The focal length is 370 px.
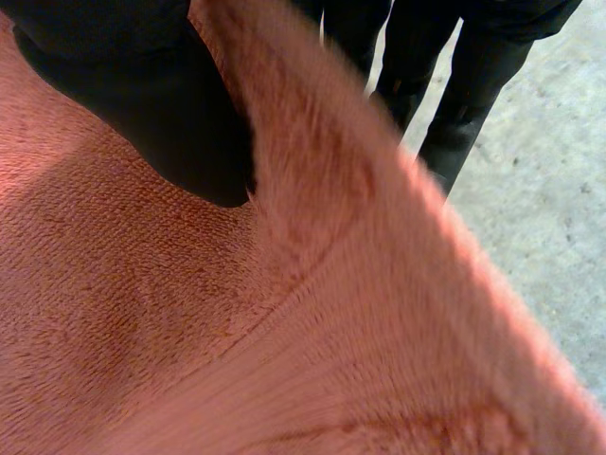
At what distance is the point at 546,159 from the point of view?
591 millimetres

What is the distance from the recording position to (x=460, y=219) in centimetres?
62.8

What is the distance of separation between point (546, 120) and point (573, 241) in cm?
19.6

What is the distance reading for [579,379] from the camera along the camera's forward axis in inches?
23.29

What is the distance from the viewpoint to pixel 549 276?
0.597m

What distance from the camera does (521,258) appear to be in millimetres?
606

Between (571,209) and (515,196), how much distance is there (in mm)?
83

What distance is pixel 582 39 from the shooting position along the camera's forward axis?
572mm

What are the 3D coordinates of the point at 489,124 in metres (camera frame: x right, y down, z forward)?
(0.311, -0.164, 0.609)

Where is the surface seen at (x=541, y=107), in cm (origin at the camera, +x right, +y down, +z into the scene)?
(38.6, -18.6, 59.0)

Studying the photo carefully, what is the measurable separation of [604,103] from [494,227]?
245mm

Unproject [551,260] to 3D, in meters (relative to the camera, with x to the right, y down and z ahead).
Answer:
(0.406, 0.058, 0.595)

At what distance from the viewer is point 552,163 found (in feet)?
1.934

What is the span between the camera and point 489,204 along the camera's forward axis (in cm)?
61.5

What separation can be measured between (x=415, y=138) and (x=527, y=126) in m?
0.175

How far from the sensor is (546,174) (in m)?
0.592

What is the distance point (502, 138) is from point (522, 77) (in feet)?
0.332
